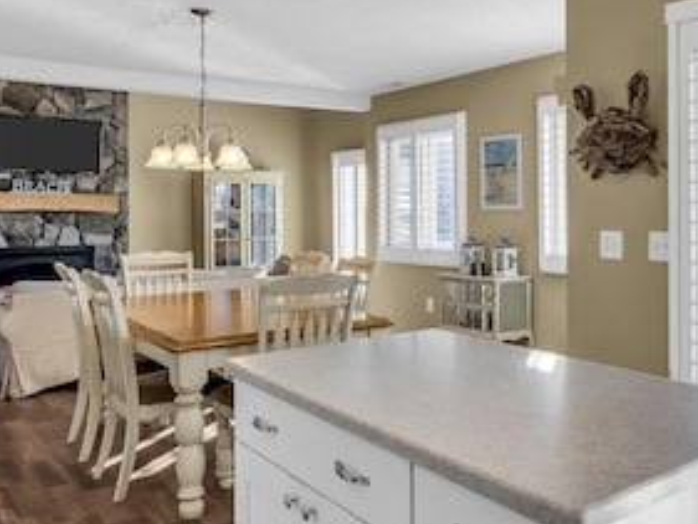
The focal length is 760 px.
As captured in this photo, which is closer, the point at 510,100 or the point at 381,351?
the point at 381,351

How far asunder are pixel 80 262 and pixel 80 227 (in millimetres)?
356

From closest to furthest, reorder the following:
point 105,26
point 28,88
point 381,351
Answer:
point 381,351 < point 105,26 < point 28,88

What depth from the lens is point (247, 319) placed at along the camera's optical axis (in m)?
3.74

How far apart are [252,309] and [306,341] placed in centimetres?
73

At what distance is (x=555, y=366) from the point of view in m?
1.89

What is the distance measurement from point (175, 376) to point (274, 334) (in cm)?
42

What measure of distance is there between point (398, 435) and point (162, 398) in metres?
2.46

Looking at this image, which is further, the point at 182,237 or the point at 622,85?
the point at 182,237

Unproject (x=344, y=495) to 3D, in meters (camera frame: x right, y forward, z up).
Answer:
(0.00, 1.58, -0.46)

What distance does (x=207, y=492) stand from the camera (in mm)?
3624

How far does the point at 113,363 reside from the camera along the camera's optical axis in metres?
3.71

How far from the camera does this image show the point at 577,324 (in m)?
3.19

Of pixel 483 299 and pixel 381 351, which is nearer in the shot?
pixel 381 351

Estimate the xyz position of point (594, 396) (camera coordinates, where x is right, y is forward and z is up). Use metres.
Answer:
(0.54, 1.60, -0.29)

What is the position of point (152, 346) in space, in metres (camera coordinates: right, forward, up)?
(-0.81, 3.59, -0.35)

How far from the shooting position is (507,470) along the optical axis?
118 cm

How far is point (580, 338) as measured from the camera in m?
3.18

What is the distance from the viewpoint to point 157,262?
224 inches

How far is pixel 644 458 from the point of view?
1.20m

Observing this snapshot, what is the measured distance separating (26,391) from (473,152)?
12.0 ft

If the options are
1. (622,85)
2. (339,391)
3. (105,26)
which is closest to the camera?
(339,391)

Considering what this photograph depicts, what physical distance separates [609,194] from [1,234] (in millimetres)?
6666
